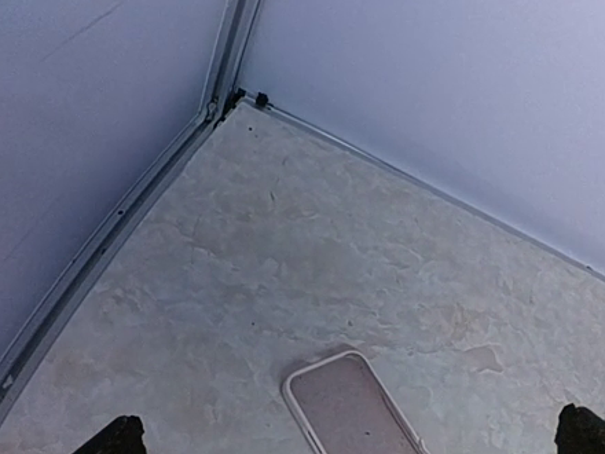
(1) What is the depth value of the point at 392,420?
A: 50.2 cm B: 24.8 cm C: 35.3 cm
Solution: C
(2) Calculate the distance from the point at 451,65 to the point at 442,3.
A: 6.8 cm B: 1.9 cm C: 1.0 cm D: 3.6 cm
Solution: A
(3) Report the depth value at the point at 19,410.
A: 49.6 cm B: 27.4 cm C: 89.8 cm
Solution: B
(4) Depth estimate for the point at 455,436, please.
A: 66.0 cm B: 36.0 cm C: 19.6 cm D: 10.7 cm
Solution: B
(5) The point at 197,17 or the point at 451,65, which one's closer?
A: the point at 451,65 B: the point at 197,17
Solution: B
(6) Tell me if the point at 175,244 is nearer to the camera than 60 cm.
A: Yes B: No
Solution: A
